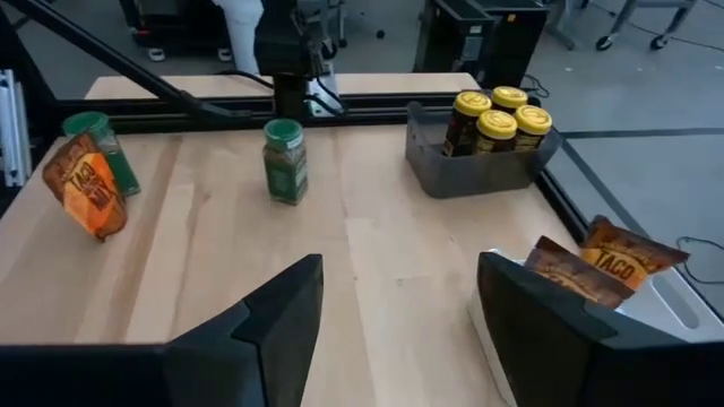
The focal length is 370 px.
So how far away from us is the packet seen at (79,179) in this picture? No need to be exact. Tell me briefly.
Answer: 0.39 m or so.
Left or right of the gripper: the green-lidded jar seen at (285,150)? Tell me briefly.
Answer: Looks like left.
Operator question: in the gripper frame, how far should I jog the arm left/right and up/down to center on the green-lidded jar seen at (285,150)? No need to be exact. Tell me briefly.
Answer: Move 0.10 m left and 0.04 m down.
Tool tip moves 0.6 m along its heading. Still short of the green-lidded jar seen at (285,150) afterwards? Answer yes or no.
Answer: No.
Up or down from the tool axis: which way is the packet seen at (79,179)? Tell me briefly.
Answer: It's down.
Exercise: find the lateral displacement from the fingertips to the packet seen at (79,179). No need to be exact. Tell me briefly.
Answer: Close to 0.32 m left.
